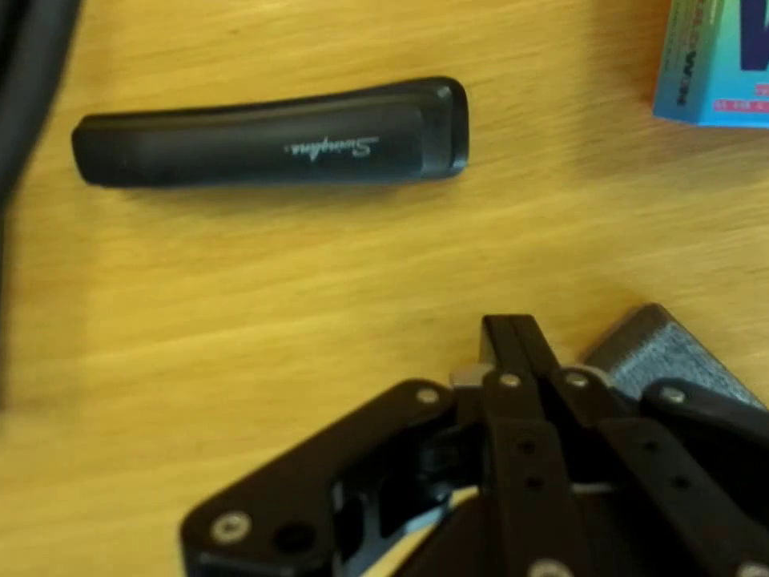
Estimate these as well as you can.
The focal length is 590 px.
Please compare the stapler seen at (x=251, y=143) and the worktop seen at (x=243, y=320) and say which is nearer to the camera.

The stapler.

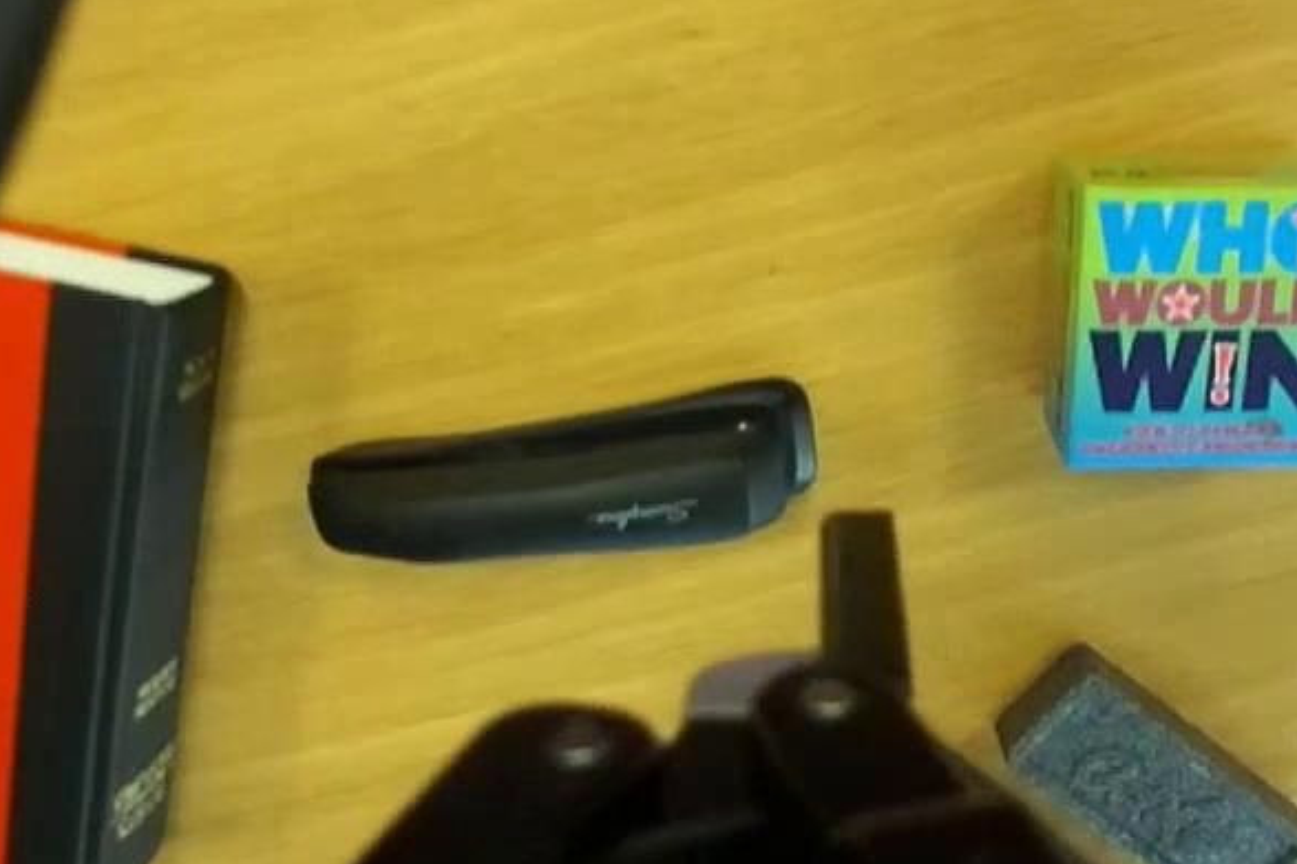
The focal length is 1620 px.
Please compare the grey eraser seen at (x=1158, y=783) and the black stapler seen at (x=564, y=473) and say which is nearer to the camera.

The black stapler.

